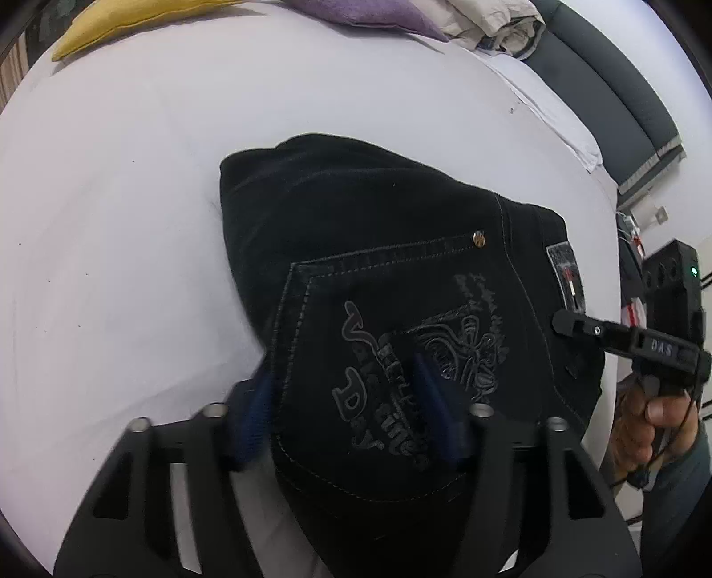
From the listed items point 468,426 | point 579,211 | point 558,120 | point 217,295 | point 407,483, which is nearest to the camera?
point 468,426

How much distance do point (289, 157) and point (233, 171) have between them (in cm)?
3.2

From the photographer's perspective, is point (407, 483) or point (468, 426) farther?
point (407, 483)

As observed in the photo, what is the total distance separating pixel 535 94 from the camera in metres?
0.72

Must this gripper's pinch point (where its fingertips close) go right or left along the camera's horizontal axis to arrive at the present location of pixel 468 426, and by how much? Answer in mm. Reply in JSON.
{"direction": "right", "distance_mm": 34}

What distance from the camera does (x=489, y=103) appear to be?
0.43 meters

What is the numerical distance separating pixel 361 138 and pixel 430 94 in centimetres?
22.3

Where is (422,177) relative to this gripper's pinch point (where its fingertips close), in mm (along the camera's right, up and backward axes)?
(40, 98, -14)

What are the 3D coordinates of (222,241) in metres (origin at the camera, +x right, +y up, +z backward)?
(-0.069, 0.025, -0.135)

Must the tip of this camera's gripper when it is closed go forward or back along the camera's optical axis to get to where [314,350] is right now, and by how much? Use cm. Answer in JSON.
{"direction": "back", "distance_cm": 2.5}

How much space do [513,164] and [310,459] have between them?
0.41 metres

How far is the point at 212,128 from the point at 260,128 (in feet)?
0.12

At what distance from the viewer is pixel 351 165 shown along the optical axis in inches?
5.68

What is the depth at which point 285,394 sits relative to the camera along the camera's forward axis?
3.86 inches

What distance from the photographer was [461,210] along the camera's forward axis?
14.9 centimetres

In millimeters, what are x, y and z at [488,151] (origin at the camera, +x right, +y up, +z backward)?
(178, 178, -297)

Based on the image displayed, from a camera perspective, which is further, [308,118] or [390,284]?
[308,118]

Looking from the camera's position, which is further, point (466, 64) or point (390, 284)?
point (466, 64)

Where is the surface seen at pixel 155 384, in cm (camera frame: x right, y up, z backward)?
(-9.0, -4.4, -9.7)

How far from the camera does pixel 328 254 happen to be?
4.62 inches

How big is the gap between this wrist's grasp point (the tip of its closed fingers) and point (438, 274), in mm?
61

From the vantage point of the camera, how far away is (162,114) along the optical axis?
0.509 feet

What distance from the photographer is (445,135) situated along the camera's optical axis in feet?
0.88

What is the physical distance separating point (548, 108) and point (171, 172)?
124.7 cm

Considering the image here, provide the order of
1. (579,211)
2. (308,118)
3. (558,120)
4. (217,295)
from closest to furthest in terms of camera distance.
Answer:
(217,295) < (308,118) < (579,211) < (558,120)

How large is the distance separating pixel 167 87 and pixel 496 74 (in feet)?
3.75

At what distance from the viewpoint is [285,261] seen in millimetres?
114
